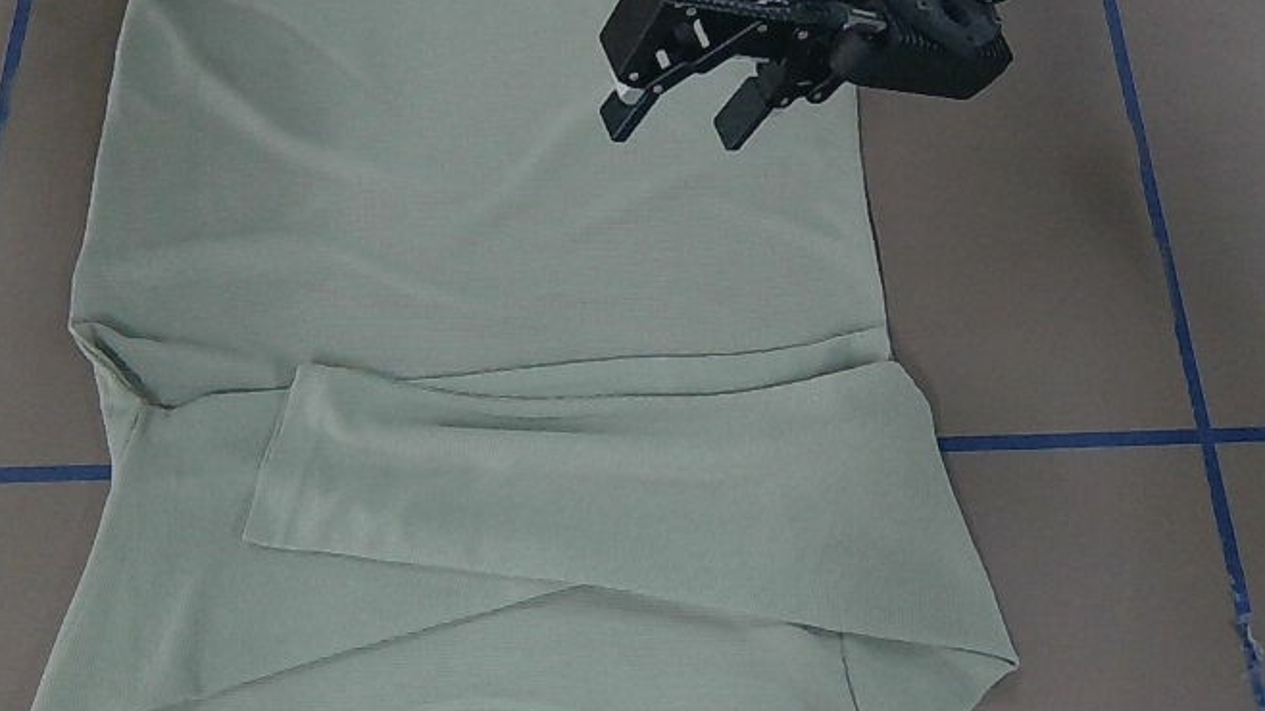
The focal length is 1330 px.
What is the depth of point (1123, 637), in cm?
80.2
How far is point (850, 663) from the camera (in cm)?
77.0
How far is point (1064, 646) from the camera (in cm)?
80.0
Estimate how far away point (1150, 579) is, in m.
0.815
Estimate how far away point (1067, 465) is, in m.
0.846
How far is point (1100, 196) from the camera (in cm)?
92.8
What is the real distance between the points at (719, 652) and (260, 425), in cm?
31.4
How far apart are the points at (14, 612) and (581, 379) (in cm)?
36.0
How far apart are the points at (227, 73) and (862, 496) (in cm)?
52.4
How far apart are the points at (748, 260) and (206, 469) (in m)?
0.367
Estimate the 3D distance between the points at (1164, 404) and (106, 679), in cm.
66.9
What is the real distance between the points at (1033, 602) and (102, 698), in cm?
54.6
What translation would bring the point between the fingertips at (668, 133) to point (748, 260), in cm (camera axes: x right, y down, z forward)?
5.3, 6.3, 19.7
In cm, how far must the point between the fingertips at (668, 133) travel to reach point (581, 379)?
21.6
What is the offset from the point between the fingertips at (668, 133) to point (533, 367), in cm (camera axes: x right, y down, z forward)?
-8.7, 13.2, 16.0
